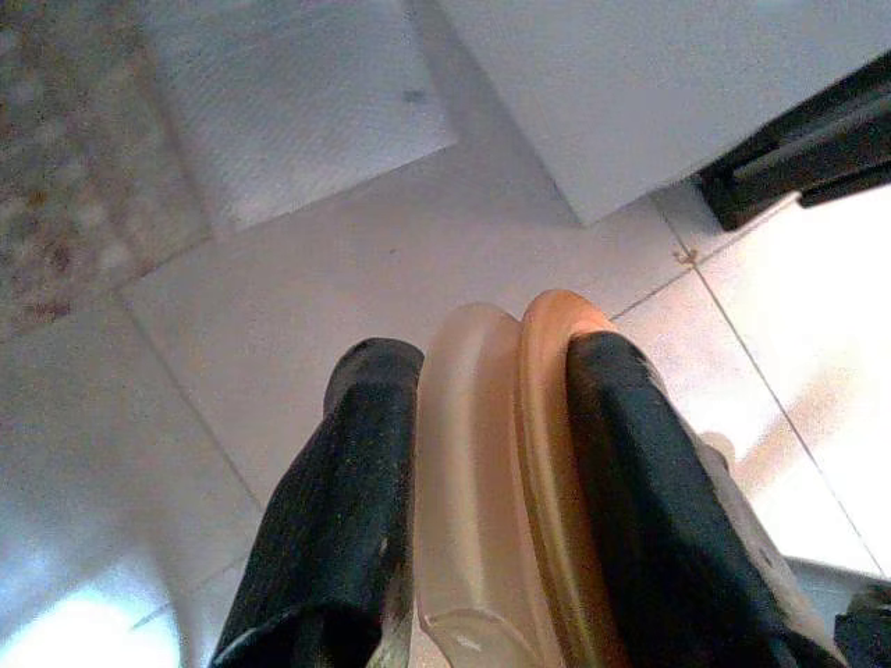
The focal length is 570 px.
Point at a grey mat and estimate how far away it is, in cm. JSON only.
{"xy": [293, 99], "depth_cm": 64.4}
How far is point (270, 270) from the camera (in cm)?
64.4
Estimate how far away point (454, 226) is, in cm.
66.3
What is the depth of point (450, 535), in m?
0.065
